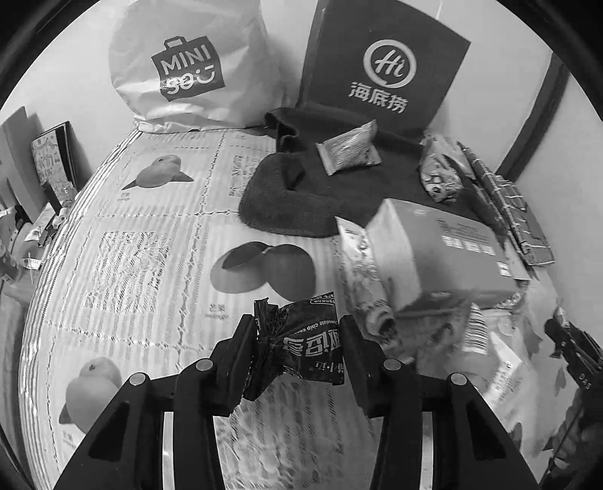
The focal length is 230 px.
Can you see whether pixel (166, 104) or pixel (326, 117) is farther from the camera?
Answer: Pixel (326, 117) sits farther back.
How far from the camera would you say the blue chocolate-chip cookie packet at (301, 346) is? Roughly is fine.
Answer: About 10 cm.
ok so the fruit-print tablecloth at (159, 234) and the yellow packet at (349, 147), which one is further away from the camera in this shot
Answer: The yellow packet is deeper.
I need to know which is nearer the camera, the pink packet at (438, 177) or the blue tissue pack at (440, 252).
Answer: Should be the blue tissue pack.
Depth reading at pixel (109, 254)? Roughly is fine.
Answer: Looks like 15 cm.
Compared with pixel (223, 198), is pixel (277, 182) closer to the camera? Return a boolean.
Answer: true
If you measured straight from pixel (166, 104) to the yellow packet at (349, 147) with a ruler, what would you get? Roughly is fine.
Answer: 26 cm
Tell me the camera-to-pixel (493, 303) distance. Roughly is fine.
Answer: 16 cm.
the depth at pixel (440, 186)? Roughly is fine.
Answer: Around 27 cm.
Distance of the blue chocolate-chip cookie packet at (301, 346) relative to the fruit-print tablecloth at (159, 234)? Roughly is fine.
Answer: 16 cm or so.
